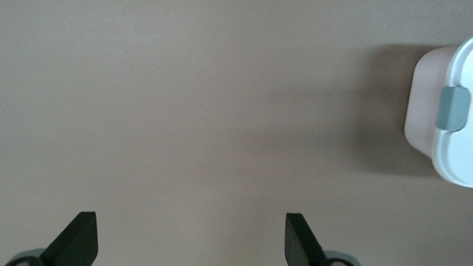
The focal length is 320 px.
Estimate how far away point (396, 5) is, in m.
0.595
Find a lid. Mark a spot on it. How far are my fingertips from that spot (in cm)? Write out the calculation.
Where the fingertips would meet: at (190, 231), depth ≈ 16.4 cm
Lid: at (453, 138), depth ≈ 47.8 cm
Forward = object depth − fingertip depth = 47.8 − 16.4 = 31.4 cm
Right of the fingertips ≈ 37.6 cm
Down from the fingertips ≈ -1.8 cm
Straight-line distance = √(forward² + right² + down²) = √(31.4² + 37.6² + (-1.8)²) = 49.0 cm
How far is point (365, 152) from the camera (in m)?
0.648
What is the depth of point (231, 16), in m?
0.611
